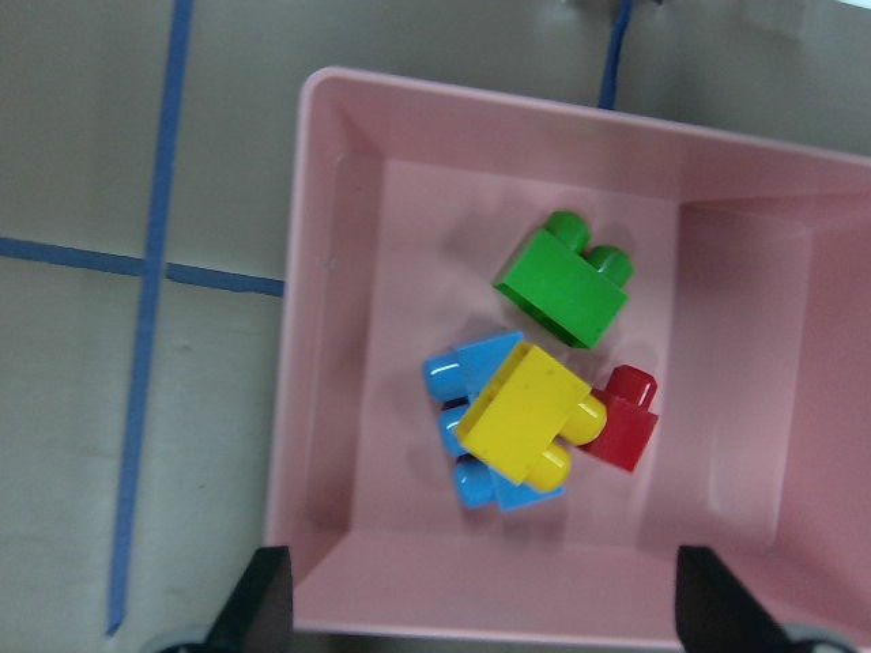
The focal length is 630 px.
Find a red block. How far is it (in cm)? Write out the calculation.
Pixel: (628, 395)
Edge pixels: (602, 458), (639, 371)
Apparent size = √((639 − 602)² + (458 − 371)²) = 95 px
Actual size ≈ 5.5 cm
Depth = focal length × actual size / apparent size = 630 × 5.5 / 95 = 36.5 cm
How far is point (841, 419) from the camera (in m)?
0.365
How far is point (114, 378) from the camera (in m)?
0.354
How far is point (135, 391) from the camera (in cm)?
35.6
